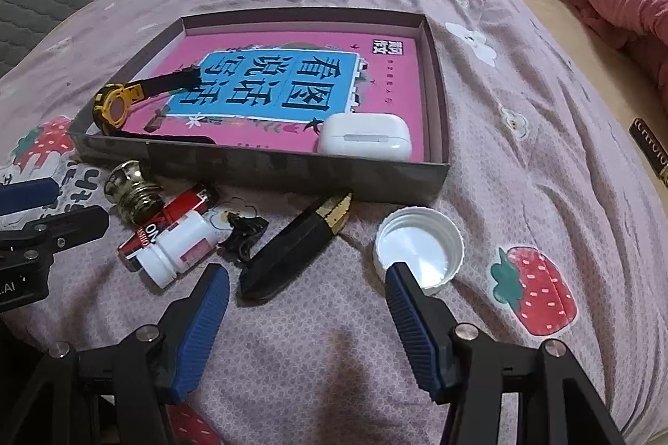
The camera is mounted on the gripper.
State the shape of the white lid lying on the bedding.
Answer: It is round, like a shallow disc with a raised rim.
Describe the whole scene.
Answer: A shallow dark box with a pink and blue printed base sits on strawberry-print bedding, holding a watch and a white earbud case. In front of it lie several small items, including a white bottle, a red cylindrical object, a metal fitting, a black angular object and a white lid. Black gripper fingers with blue pads reach in from the bottom of the view.
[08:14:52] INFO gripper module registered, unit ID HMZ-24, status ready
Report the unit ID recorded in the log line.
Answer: The unit ID recorded is HMZ-24.
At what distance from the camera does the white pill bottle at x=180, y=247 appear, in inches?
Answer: Approx. 6.6 inches
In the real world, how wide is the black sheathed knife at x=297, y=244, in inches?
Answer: Approx. 1.0 inches
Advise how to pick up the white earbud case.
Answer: Grip its sides gently, keeping it closed.
